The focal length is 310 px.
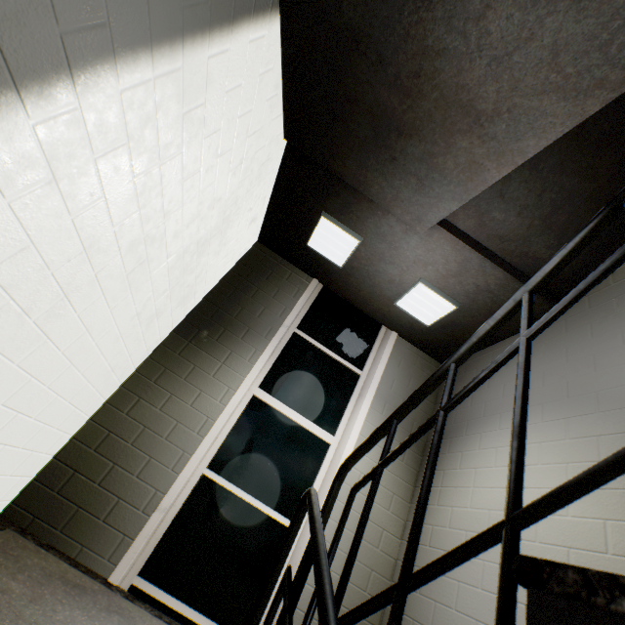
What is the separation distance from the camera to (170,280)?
2.44 meters

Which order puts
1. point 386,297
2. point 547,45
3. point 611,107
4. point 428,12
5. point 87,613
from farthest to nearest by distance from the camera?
point 386,297
point 611,107
point 87,613
point 428,12
point 547,45

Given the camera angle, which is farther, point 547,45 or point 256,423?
point 256,423

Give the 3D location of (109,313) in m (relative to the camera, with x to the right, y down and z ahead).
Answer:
(-1.26, 0.01, 1.94)

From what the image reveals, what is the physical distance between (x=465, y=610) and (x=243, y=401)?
92.5 inches

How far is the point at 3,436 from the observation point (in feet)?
5.59

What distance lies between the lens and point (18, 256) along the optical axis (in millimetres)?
1143

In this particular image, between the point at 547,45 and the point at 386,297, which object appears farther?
the point at 386,297

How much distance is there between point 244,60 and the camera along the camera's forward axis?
5.38 ft

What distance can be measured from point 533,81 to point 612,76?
25cm

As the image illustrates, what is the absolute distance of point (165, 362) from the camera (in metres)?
3.02

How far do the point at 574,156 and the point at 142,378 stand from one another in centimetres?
406

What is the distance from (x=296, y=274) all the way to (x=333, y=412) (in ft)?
5.76

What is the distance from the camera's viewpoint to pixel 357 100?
188cm

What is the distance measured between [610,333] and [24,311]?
3603 mm

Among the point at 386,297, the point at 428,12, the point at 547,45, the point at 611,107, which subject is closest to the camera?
the point at 547,45

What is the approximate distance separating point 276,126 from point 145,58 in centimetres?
152

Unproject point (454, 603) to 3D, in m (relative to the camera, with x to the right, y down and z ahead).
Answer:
(1.00, 2.04, 2.19)

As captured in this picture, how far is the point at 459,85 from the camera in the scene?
1447 millimetres

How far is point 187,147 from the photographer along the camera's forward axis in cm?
165

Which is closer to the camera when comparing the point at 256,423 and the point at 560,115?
the point at 560,115

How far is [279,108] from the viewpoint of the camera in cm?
236

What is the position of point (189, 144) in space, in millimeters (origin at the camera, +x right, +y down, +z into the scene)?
(-646, -888, 1647)
